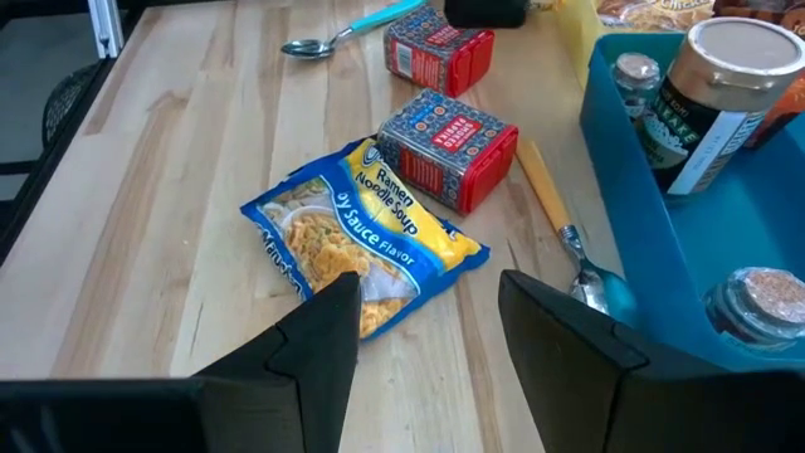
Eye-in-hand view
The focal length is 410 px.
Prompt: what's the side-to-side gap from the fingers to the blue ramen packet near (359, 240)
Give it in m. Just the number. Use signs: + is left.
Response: 0.036

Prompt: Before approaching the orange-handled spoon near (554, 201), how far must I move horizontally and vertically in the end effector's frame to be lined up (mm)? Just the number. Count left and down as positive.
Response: [-101, 33]

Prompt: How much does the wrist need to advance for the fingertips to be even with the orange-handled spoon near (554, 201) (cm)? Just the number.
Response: 19.0

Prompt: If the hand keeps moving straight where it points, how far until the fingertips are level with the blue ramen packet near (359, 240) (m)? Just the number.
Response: 0.138

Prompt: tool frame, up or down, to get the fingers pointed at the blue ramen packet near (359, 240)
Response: down

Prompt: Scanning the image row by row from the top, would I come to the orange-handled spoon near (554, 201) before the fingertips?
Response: yes

